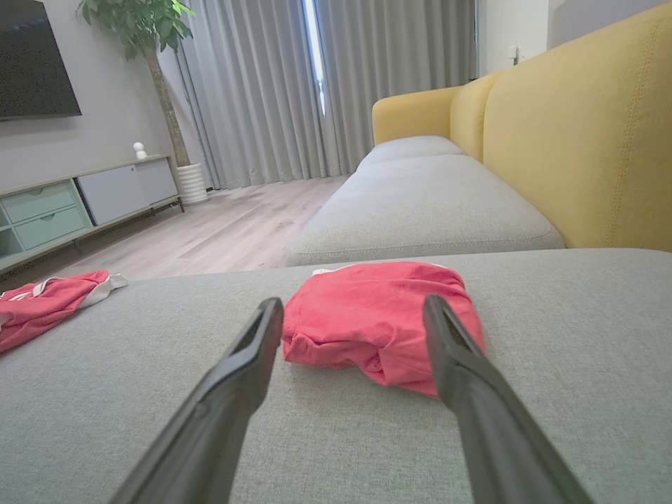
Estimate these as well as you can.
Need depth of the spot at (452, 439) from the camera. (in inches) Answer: Approx. 8.0 in.
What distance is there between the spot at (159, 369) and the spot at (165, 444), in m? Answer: Approx. 0.295 m.
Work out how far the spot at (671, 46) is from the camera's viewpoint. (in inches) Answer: Approx. 17.7 in.
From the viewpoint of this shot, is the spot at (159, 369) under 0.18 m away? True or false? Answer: False.
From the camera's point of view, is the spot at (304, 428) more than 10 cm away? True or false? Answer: True.
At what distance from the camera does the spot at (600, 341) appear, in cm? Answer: Approx. 26.1 cm.
